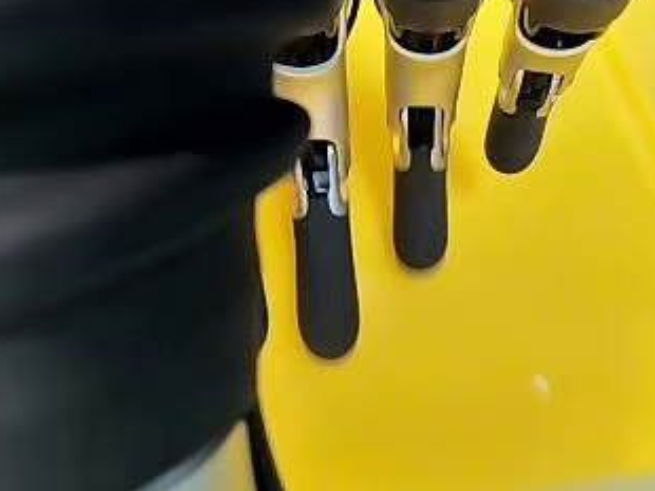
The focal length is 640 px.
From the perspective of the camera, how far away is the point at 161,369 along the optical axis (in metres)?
0.059

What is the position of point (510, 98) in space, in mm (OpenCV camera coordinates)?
(41, -33, 138)

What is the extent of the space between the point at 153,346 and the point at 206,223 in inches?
0.48

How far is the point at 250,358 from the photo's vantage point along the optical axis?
67mm

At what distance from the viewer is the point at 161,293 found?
5.6 cm

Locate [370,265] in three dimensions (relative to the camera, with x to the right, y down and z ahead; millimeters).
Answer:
(11, 5, 165)

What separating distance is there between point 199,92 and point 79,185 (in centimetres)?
1.2

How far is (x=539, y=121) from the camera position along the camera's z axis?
143 millimetres

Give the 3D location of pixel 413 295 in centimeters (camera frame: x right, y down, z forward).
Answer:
(2.3, 1.3, 17.3)

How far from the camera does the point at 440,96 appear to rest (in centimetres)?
13.5

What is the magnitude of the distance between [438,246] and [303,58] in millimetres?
68

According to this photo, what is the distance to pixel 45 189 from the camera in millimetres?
49

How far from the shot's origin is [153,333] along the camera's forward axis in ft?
0.188

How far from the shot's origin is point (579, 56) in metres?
0.120

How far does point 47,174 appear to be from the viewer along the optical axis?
49 mm

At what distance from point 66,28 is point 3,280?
0.063 feet

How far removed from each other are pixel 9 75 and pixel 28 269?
14mm
